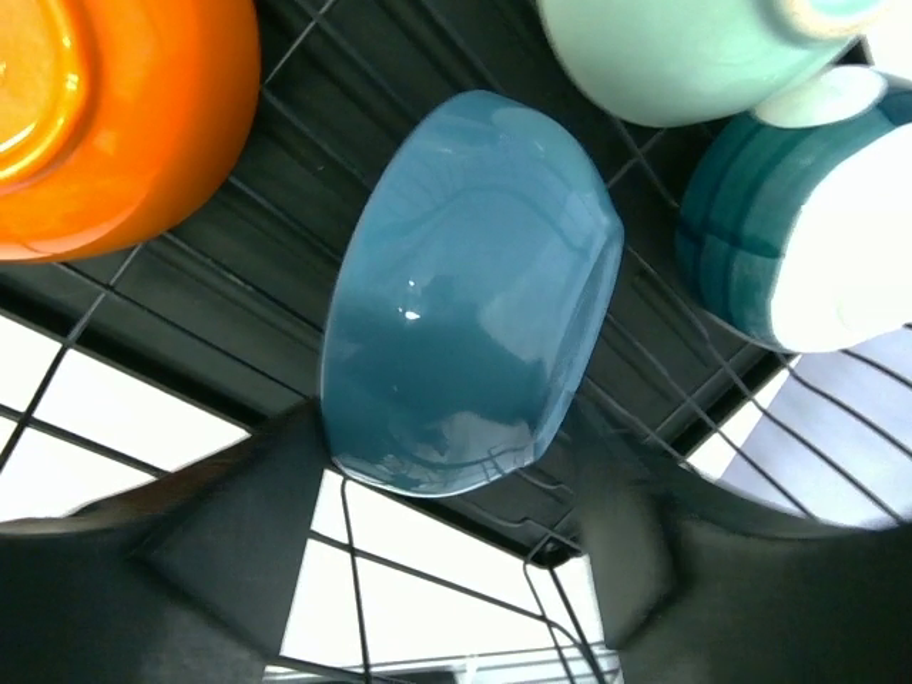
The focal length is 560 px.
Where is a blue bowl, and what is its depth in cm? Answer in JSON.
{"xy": [470, 292], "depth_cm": 11.6}
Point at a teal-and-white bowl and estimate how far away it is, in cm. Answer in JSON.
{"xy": [777, 230], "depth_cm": 19.3}
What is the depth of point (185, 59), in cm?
11.8
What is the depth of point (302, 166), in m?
0.198
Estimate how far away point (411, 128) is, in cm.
20.2
